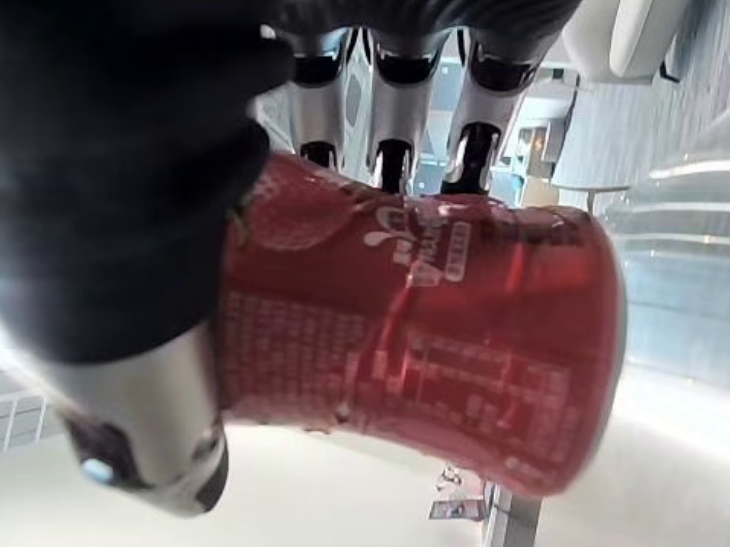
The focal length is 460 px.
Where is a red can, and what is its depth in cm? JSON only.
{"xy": [448, 326], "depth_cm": 8.4}
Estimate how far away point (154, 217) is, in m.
0.056
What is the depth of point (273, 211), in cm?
9.1
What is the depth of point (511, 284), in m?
0.085
